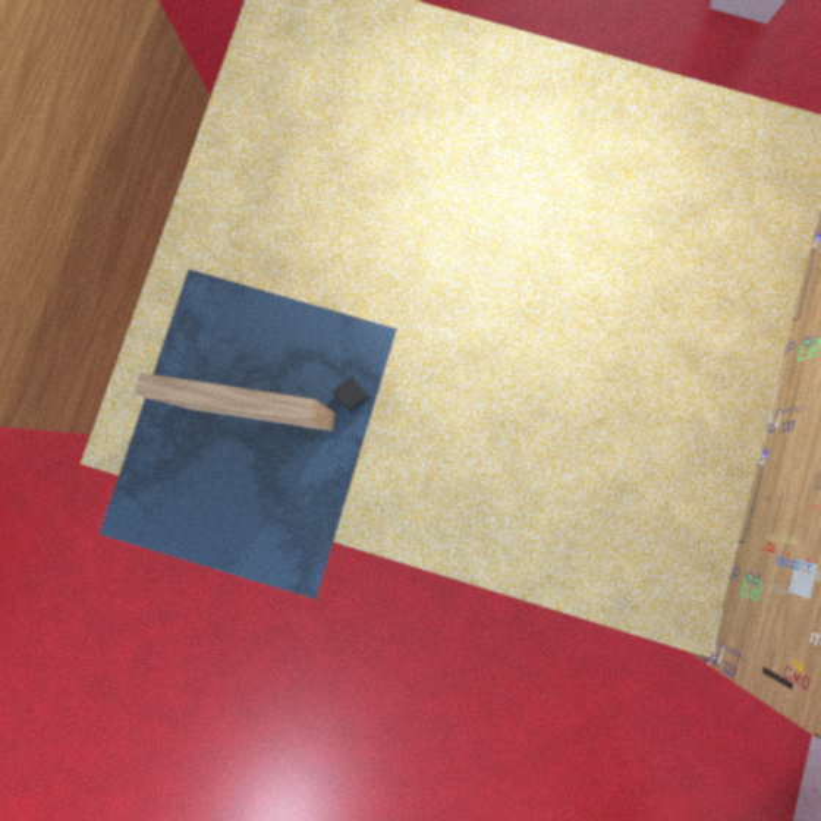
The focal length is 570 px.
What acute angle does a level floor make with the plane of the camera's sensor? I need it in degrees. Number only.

5

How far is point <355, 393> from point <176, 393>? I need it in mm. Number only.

248

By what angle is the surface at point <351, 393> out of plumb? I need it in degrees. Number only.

89

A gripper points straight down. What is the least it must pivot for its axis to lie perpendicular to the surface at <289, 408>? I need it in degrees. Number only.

0

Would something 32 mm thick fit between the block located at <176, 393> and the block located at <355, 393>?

no

